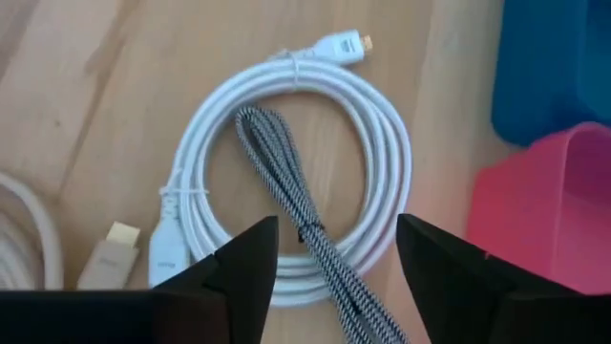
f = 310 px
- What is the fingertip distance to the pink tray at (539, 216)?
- 110 mm.
